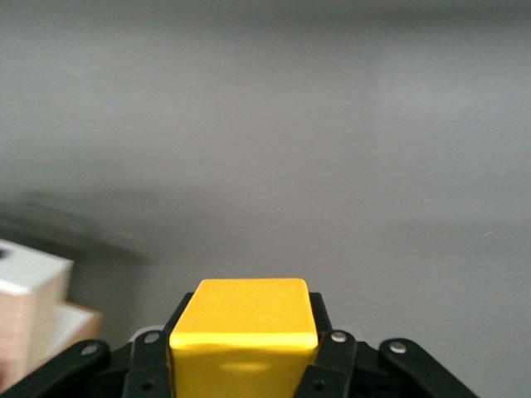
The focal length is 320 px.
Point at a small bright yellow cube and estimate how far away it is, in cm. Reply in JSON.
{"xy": [244, 342], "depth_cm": 10.6}
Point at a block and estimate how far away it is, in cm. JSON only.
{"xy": [34, 275], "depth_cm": 40.6}
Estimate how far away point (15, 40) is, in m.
0.465
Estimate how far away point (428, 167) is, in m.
0.498
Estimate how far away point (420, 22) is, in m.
0.443
